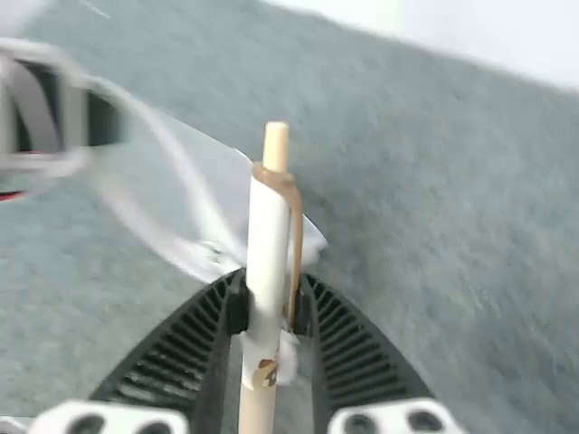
**Quick sanity check: pixel 112,285 more than 0.2 m out from the camera? True or false?**
true

**Quick sanity check: pixel 57,343 more than 0.8 m out from the camera? True or false?**
false

**Quick sanity check: pixel 354,45 more than 1 m out from the camera? True or false?**
false

